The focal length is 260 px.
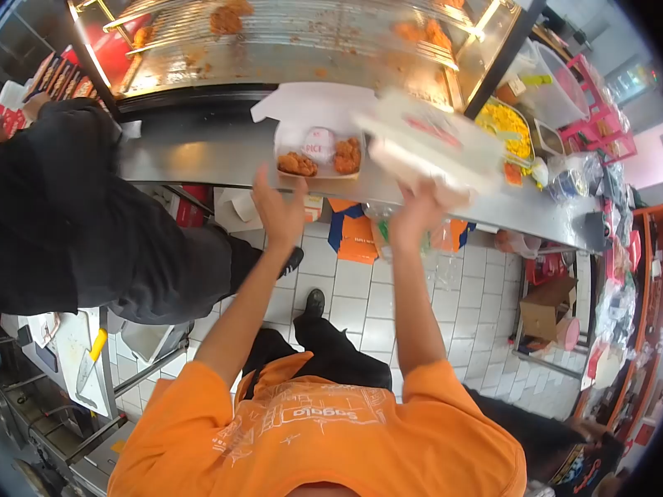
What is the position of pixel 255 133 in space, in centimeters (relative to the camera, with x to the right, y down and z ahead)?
(-18.8, -29.5, 58.0)

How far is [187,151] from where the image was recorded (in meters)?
0.58

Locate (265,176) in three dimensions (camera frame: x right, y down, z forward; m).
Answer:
(-0.115, -0.128, 0.428)

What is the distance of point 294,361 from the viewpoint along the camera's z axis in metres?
0.51

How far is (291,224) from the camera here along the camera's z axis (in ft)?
1.31

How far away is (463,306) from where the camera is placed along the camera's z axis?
4.632 ft

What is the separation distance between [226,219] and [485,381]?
1.90 m

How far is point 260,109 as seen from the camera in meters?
0.42

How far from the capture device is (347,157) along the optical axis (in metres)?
0.50

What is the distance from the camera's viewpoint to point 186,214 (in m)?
0.91

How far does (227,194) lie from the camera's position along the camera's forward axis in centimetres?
92.5

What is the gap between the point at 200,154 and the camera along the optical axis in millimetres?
595

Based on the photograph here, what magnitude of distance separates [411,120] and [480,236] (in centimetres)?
117.7

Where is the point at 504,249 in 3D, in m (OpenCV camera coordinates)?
(1.094, 0.004, 1.330)

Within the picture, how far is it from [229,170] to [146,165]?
27.1cm
